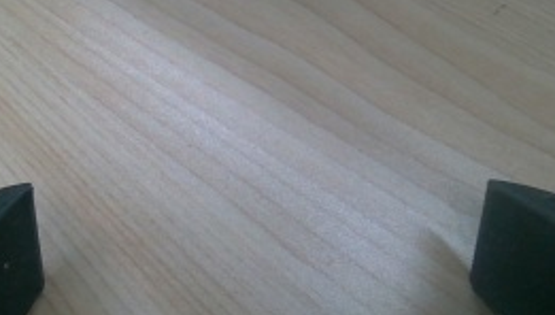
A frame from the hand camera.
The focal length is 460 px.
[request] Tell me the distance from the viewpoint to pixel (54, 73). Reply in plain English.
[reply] 5.0 inches from the camera.
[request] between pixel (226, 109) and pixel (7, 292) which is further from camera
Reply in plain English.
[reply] Pixel (226, 109) is further.
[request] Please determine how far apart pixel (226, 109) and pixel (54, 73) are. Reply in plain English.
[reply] It comes to 2.0 inches.
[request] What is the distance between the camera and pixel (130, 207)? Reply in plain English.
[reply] The depth is 4.4 inches.
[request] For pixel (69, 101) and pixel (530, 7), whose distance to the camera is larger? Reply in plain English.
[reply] Farther: pixel (530, 7)
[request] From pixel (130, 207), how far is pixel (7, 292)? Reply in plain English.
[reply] ~1.7 inches
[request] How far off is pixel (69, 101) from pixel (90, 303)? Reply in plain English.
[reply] Looks like 2.3 inches.
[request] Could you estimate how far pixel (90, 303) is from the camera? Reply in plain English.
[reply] Roughly 3.9 inches.
